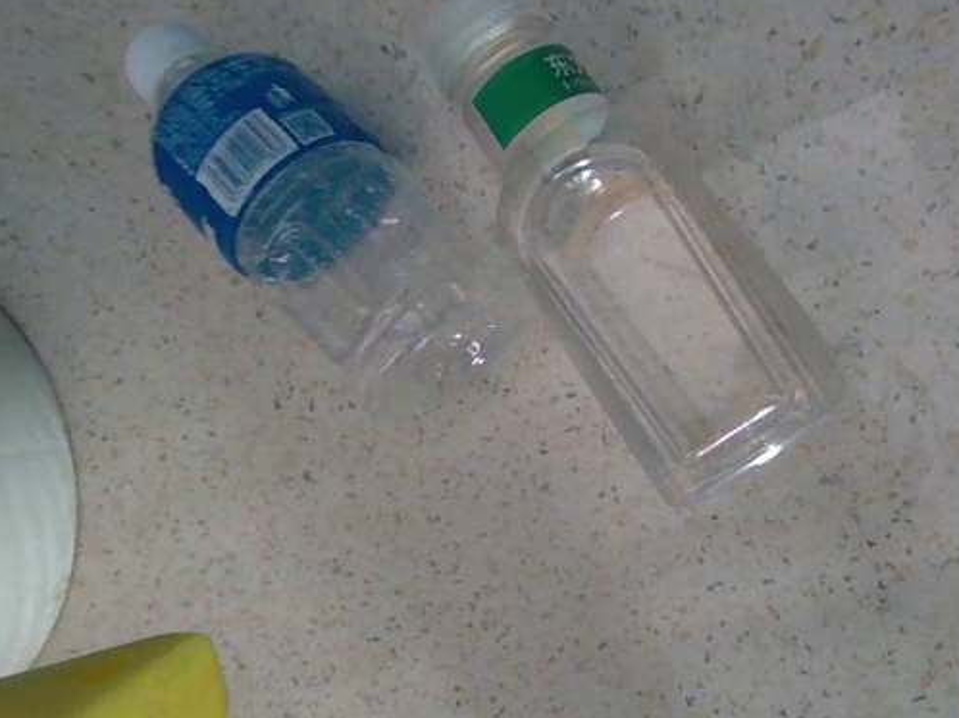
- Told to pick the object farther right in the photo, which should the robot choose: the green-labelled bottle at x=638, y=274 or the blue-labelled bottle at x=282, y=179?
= the green-labelled bottle
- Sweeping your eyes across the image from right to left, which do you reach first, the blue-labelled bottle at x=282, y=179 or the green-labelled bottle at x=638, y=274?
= the green-labelled bottle
